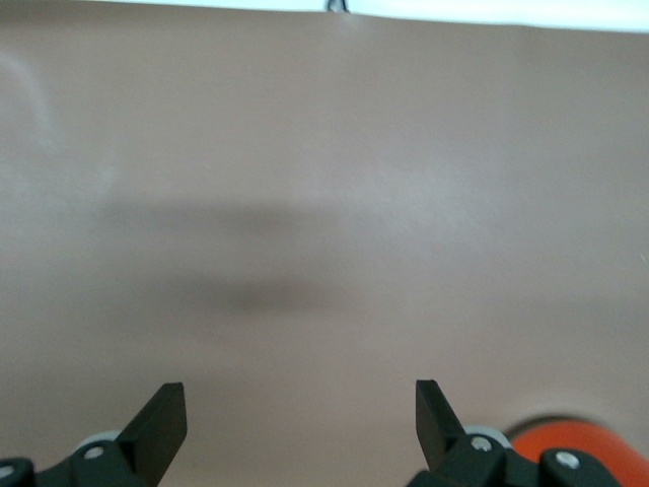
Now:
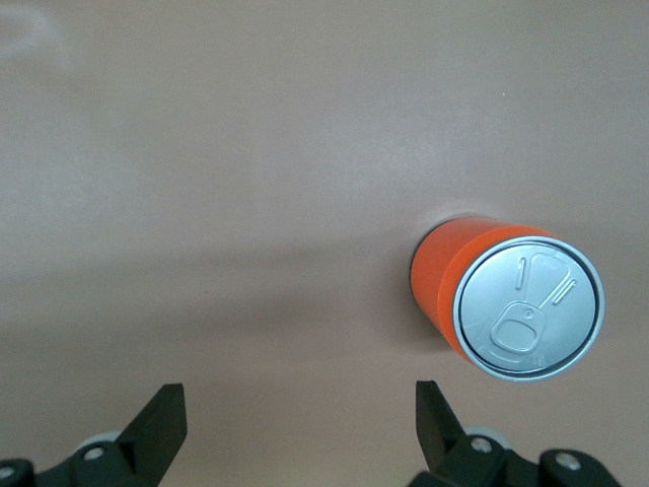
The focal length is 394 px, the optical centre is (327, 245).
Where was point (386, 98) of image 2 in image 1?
[479, 246]
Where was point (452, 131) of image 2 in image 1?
[562, 301]
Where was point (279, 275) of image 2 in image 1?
[294, 461]
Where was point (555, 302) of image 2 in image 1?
out of view
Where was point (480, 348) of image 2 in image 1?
out of view
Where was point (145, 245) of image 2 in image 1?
[112, 394]
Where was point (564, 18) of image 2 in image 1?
out of view
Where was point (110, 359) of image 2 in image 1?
out of view
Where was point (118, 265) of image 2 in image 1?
[69, 416]
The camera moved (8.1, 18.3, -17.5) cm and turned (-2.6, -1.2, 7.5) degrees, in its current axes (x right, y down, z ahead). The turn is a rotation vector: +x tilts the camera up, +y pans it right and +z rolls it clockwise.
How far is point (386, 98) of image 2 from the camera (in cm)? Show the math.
Match in image 1: (479, 246)
Lens distortion: small
Corrected for the turn = (479, 246) rotated by (2.6, 1.2, -7.5) degrees = (487, 207)
Shift in y = 207 − 98 = 109 px
Pixels from centre = 207 − 245 = -38 px
Depth = (focal length × move down − pixels from centre × move ahead) / shift = (394 × 18.3 − (-38) × (-17.5)) / 109 = (7210.2 − 665) / 109 = 6545.2 / 109 = 60.0 cm
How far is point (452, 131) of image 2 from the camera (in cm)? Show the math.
Match in image 1: (562, 301)
Lens distortion: small
Corrected for the turn = (562, 301) rotated by (2.6, 1.2, -7.5) degrees = (577, 252)
Shift in x = 577 − 452 = 125 px
Pixels from centre = 577 − 327 = 250 px
Depth = (focal length × move right − pixels from centre × move ahead) / shift = (394 × 8.1 − 250 × (-17.5)) / 125 = (3191.4 − (-4375)) / 125 = 7566.4 / 125 = 60.5 cm
